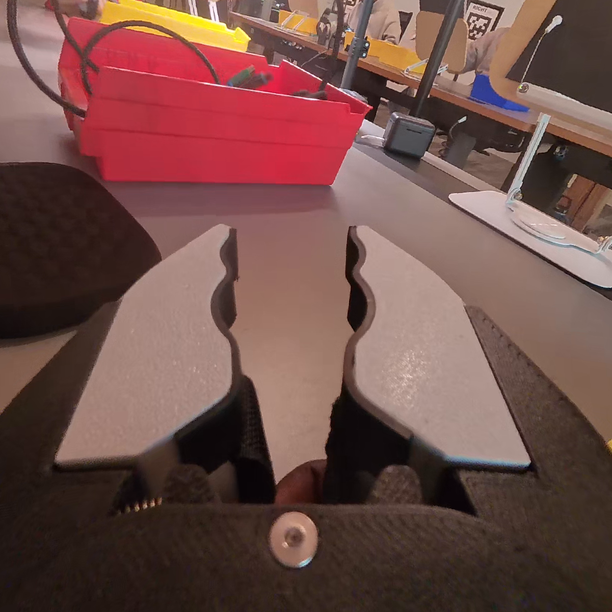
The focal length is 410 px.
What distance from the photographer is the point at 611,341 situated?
0.384m

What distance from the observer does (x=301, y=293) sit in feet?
1.019

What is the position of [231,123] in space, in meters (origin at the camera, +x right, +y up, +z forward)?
(-0.071, 0.178, 0.370)

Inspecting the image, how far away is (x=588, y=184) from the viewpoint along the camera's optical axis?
2.394m

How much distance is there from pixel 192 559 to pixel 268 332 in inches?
8.59

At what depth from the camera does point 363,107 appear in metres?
0.444

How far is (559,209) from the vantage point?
2.420 meters

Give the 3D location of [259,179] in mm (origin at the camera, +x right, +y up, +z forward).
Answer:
(-52, 145, 438)

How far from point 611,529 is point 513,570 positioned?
0.019m

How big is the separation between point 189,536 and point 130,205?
339 millimetres

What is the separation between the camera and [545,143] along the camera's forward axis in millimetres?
1905

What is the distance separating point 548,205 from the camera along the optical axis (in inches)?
75.67

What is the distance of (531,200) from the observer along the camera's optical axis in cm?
200.6

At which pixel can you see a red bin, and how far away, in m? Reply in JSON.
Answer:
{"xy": [217, 133], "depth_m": 0.372}

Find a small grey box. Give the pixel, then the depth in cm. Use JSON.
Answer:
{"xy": [410, 133], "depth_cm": 68.7}
